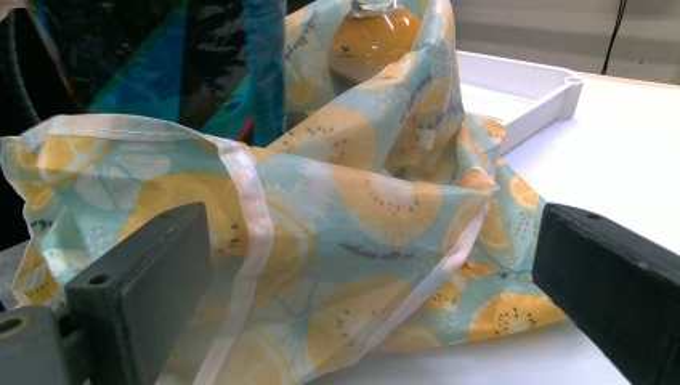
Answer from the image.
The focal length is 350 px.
Q1. Measure how far pixel 658,79 and pixel 56,215 are from each other.
1) 1.654 meters
2) 2.666 meters
A1. 1

Q2. Measure how far pixel 396,297 and pixel 531,318 are from each other.
1) 0.048 meters
2) 0.075 meters
3) 0.119 meters
A2. 2

Q3. Measure how far pixel 560,193 and pixel 194,344 are from each other.
1) 0.262 meters
2) 0.120 meters
A3. 1

